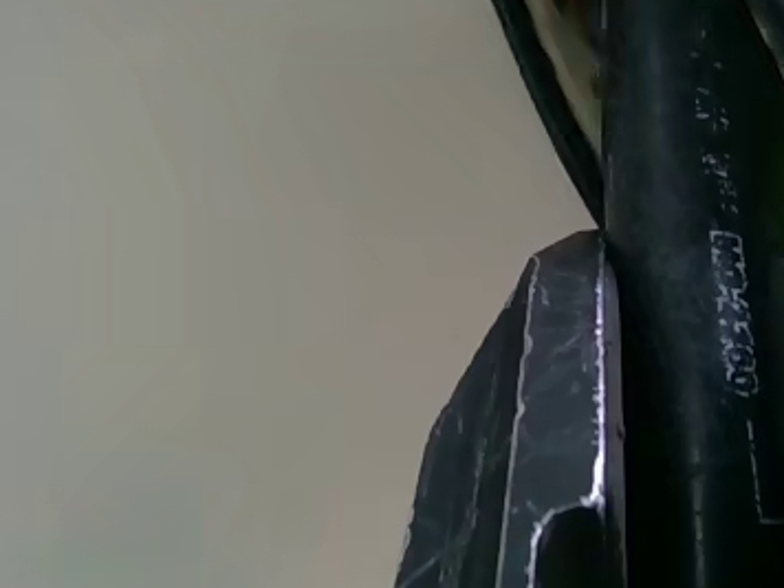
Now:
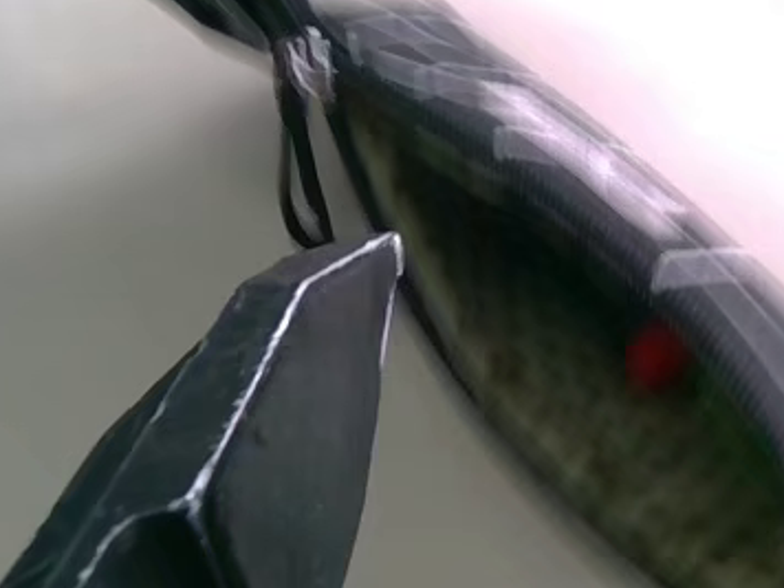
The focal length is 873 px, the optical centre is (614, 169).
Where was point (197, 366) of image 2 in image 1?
on the gripper
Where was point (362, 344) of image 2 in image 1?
on the gripper
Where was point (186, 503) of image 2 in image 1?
on the gripper
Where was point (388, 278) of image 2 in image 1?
on the gripper
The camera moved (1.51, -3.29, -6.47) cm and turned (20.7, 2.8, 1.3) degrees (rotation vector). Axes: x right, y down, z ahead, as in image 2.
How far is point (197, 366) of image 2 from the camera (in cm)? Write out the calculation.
Same point in image 1: it moves with the camera, so can't triangulate
Estimated depth: about 6.8 cm
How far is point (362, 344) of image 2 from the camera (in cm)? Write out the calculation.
Same point in image 1: it moves with the camera, so can't triangulate
Estimated depth: about 9.0 cm
